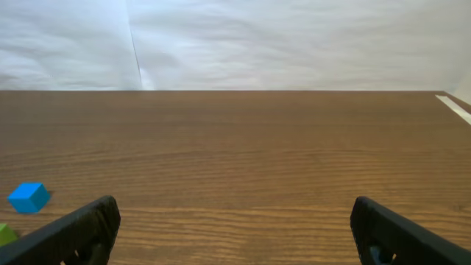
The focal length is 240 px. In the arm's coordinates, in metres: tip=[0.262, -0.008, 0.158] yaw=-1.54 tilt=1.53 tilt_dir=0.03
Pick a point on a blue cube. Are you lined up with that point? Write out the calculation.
Blue cube: at (29, 198)
Going straight down, the gripper lands: below the image
Gap right in the image: about -0.254 m
Gap up in the image: about 0.138 m
Image right, in the arm's axes = (cos(yaw), sin(yaw)) = (cos(-1.54), sin(-1.54)) = (0.031, -1.000)
Image up, in the arm's axes = (-sin(yaw), cos(yaw)) = (1.000, 0.031)
Move = gap right * image right + gap up * image up = -0.254 * (0.031, -1.000) + 0.138 * (1.000, 0.031) = (0.130, 0.258) m
Target = tip + move = (0.262, -0.008) + (0.130, 0.258) = (0.392, 0.250) m
Distance to move = sqrt(0.130^2 + 0.258^2) = 0.289 m
Lined up (within 0.02 m)? 0.289 >= 0.02, so no
